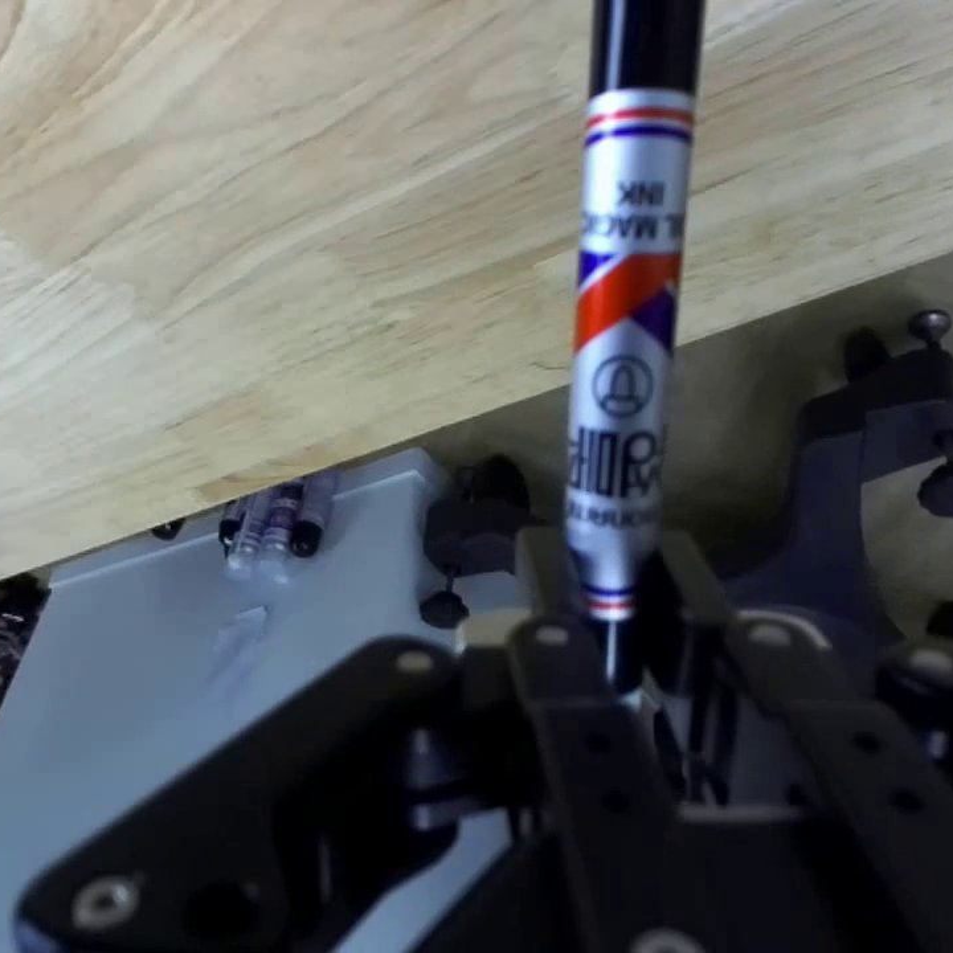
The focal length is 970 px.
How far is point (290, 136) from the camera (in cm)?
37.4
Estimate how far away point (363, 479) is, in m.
1.746
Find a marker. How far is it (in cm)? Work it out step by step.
Position in the image: (645, 50)
Edge pixels: (576, 328), (673, 336)
Apparent size = √((673 - 576)² + (336 - 328)²) = 97 px
Real size ≈ 1.4 cm
Depth = focal length · real size / apparent size = 970 · 1.4 / 97 = 14.0 cm
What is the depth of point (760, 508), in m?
1.661
